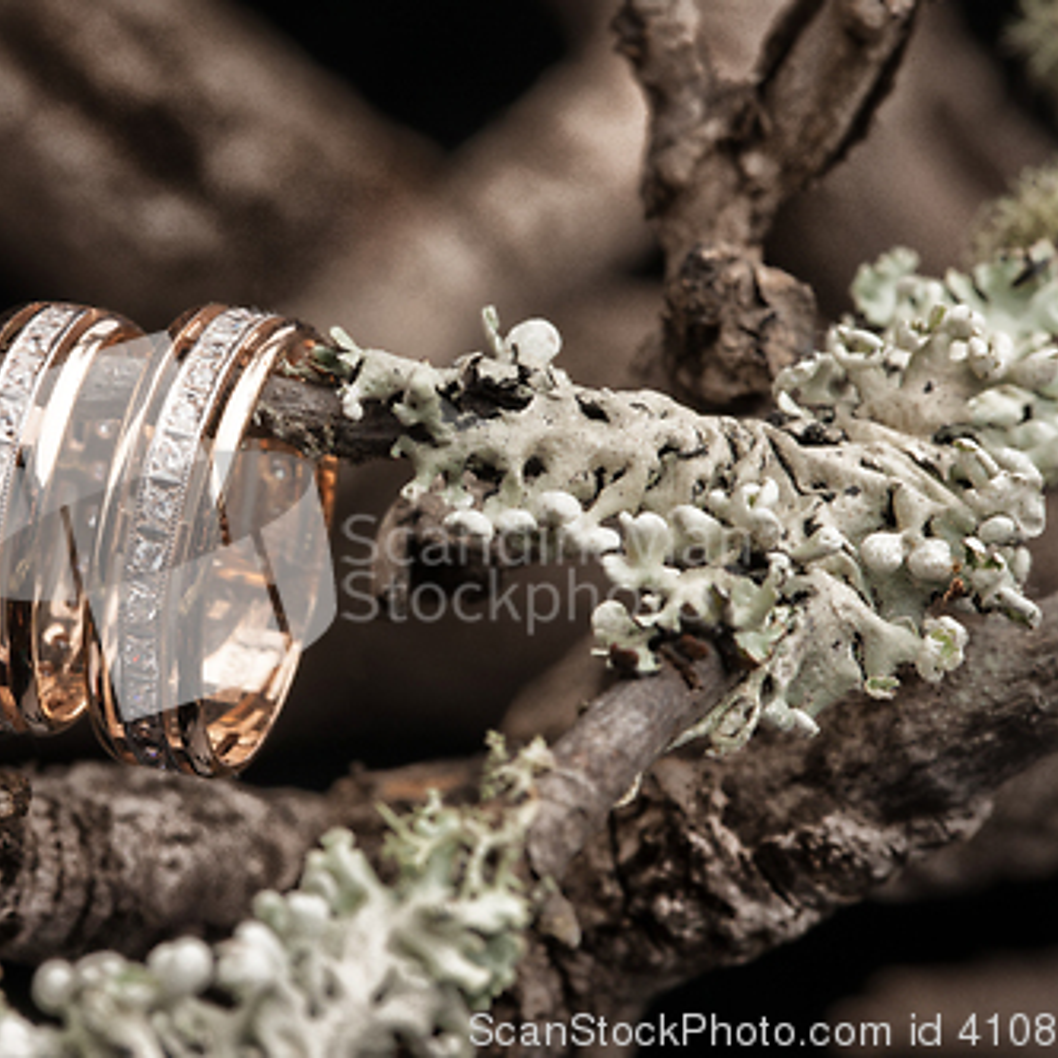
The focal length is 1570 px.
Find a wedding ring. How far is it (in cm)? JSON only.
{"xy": [208, 554], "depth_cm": 7.2}
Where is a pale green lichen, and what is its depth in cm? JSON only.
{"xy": [786, 487], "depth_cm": 7.5}
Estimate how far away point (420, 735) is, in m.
0.101
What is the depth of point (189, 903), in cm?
8.8
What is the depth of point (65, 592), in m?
0.074
